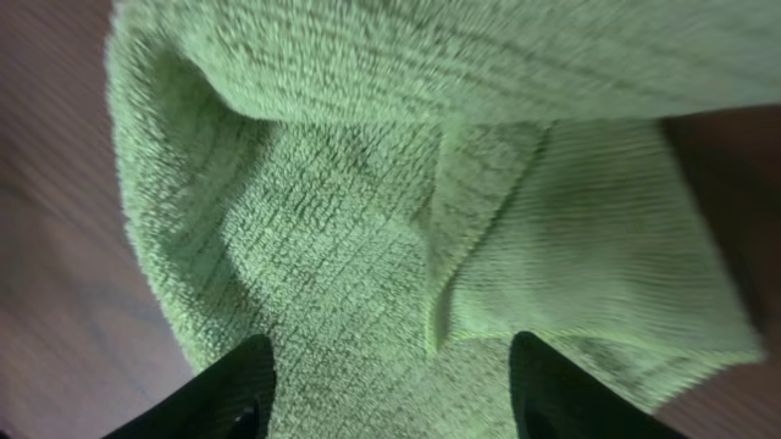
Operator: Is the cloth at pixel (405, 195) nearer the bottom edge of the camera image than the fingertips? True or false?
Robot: False.
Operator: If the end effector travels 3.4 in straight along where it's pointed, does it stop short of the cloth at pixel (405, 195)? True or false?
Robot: False.
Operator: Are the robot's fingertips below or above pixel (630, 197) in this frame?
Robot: Below.
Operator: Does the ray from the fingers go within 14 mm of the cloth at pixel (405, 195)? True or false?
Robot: False.
